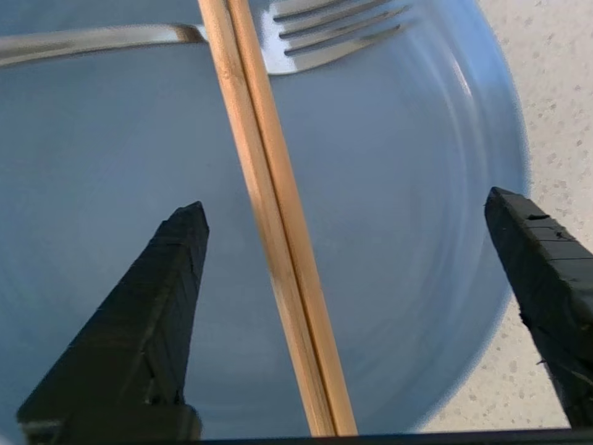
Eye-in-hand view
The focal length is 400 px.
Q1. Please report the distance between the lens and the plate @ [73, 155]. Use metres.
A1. Roughly 0.141 m.

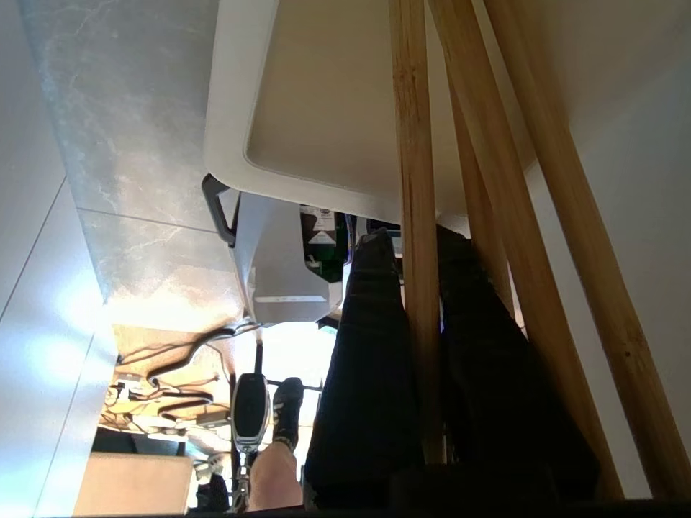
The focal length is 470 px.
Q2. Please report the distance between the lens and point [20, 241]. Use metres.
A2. Roughly 0.722 m.

